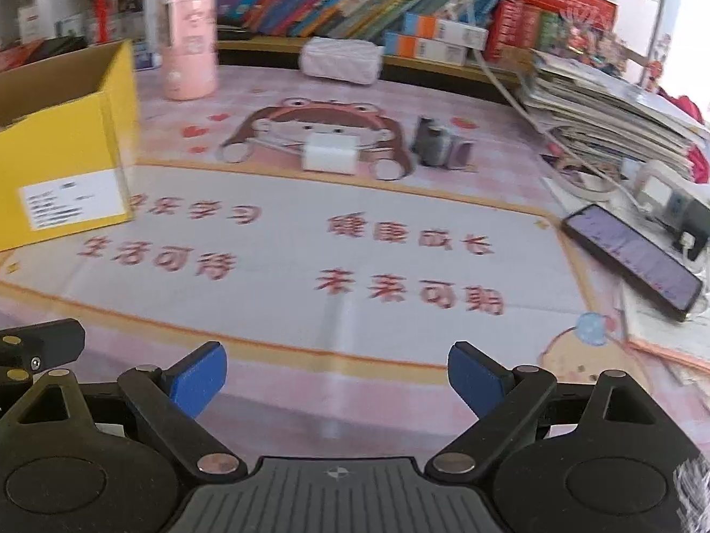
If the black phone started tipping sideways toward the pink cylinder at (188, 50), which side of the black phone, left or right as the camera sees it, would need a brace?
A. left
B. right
A
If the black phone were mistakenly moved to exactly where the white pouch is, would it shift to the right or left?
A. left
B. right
A
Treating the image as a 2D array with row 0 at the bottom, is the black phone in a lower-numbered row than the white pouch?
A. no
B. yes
B
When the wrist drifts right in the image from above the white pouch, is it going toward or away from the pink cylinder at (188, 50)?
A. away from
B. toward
A
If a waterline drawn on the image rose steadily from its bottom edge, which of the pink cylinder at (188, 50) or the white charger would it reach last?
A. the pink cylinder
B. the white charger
A
